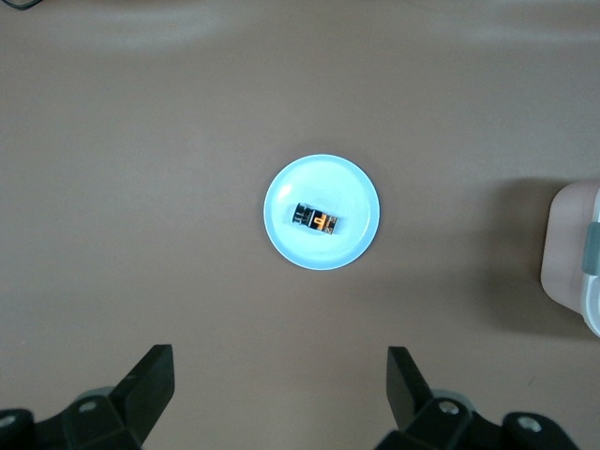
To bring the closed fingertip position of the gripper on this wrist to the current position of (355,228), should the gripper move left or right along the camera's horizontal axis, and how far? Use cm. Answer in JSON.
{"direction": "right", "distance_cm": 9.6}

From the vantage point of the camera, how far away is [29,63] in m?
0.606

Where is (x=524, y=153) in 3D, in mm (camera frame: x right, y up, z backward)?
(357, 122, -582)

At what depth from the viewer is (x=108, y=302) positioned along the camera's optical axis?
62.8 cm

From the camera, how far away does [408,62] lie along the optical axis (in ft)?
1.903

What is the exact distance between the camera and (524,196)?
1.924 feet

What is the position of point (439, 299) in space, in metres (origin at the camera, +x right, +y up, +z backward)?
(0.227, -0.118, -0.604)

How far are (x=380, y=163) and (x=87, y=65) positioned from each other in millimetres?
514

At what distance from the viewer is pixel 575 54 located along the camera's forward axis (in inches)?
22.35

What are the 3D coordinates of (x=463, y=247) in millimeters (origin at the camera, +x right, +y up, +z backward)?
(264, -30, -596)

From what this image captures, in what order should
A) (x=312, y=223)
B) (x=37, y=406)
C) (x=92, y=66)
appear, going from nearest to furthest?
(x=312, y=223) → (x=92, y=66) → (x=37, y=406)

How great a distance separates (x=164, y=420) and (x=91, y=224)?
1.204ft

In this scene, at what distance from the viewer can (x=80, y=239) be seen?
62.3 cm

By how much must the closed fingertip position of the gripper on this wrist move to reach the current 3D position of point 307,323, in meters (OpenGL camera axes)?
(0.019, -0.099, -0.451)

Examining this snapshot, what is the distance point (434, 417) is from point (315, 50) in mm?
593

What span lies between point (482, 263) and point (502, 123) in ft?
0.753

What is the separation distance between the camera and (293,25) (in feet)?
1.915

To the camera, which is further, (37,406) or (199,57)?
(37,406)

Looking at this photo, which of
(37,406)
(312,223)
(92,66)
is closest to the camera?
(312,223)

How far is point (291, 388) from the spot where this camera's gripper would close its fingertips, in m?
0.507

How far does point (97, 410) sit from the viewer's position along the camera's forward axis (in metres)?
0.103

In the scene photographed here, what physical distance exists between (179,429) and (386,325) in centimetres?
40.9

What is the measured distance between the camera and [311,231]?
0.599m

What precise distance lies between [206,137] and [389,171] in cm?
30.6

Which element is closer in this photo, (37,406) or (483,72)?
(483,72)

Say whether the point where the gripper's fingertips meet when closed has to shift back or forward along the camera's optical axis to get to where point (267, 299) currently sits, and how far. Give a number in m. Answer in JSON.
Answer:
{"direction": "forward", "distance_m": 0.452}
